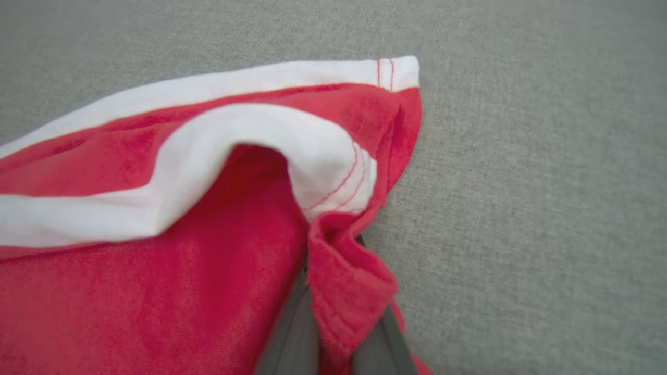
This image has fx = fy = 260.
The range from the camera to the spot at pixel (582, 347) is 94 mm.
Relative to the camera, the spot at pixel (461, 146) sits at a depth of 131 mm.
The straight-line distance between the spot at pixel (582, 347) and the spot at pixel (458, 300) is 50 mm.
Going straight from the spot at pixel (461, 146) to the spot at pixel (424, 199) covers 37 mm.
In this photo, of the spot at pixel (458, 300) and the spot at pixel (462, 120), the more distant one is the spot at pixel (462, 120).
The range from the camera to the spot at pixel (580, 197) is 118 mm.
